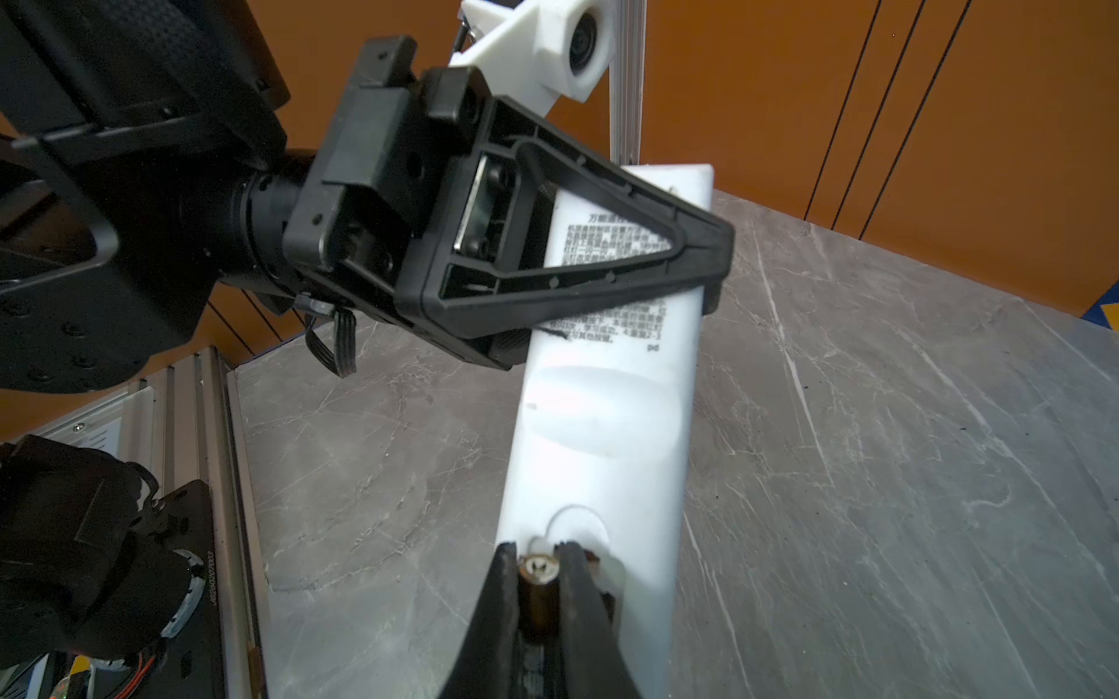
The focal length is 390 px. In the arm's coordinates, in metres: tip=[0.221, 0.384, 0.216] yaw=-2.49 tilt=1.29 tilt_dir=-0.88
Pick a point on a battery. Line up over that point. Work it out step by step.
Battery: pixel (539, 596)
Going straight down, the gripper lands at: (541, 562)
Offset right in the picture ≈ 0.001 m
Offset up in the picture ≈ -0.009 m
Picture right, in the arm's axes = (cos(yaw), sin(yaw)) = (cos(-2.49), sin(-2.49)) = (-0.795, -0.606)
Picture up, in the arm's axes = (-sin(yaw), cos(yaw)) = (0.606, -0.795)
Move = offset right × picture right + offset up × picture up = 0.001 × (-0.795, -0.606) + (-0.009) × (0.606, -0.795) = (-0.006, 0.007) m
Goal = tip + move = (0.221, 0.384) + (-0.006, 0.007) = (0.215, 0.391) m
Length of the move = √((-0.006)² + 0.007²) = 0.009 m
Lined up to begin with (within 0.02 m)? 0.009 < 0.02, so yes
